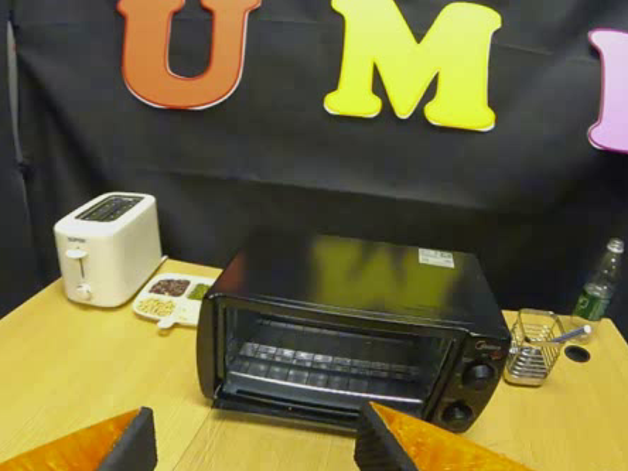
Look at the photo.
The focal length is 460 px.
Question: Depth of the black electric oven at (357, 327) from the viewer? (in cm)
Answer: about 42.6 centimeters

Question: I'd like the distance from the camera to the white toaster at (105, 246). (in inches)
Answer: about 24.6 inches

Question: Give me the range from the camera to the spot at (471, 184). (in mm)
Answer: about 801 millimeters

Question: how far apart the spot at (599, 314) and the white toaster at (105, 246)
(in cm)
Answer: about 82.1 centimeters

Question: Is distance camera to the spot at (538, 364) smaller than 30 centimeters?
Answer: no

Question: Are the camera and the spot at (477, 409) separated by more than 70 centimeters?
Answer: no

